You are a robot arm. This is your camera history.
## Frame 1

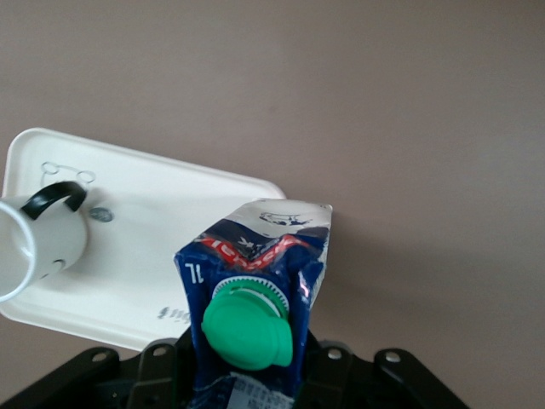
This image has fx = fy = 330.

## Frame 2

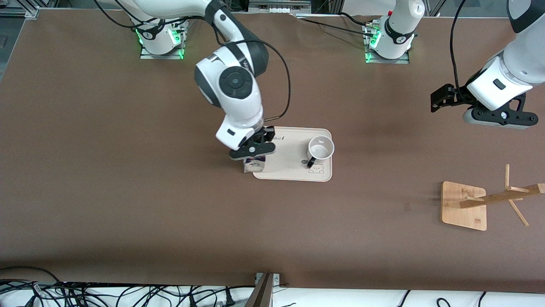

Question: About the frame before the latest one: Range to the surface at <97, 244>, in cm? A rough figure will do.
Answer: Around 37 cm

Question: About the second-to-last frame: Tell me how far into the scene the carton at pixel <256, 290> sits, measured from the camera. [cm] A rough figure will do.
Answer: Around 10 cm

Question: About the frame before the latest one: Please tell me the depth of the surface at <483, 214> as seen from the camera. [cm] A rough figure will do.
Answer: Around 35 cm

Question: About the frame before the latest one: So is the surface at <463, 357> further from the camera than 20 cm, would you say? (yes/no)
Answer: Yes

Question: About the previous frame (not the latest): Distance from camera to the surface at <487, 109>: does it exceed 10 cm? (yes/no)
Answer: Yes

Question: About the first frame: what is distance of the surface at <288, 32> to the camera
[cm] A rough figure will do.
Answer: Around 34 cm

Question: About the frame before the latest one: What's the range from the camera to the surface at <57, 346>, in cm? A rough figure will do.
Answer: Around 39 cm

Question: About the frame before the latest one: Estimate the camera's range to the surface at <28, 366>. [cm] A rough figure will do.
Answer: Around 39 cm

